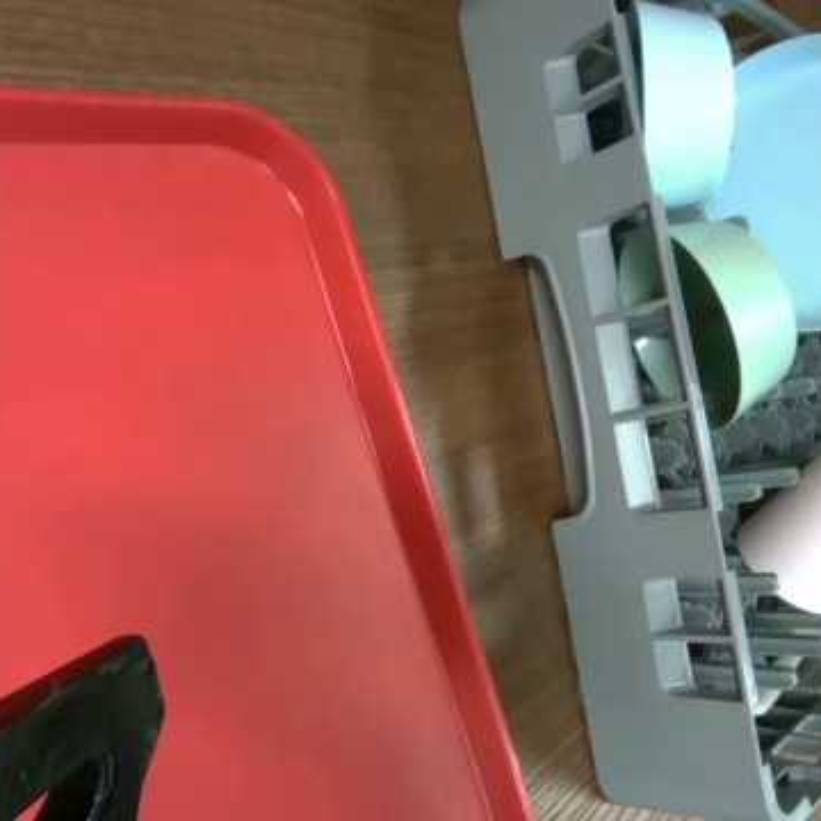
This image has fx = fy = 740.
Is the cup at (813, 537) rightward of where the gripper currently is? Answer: yep
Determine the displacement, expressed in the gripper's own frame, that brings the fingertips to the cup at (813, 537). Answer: 16.9 cm to the right, 18.3 cm down and 28.4 cm forward
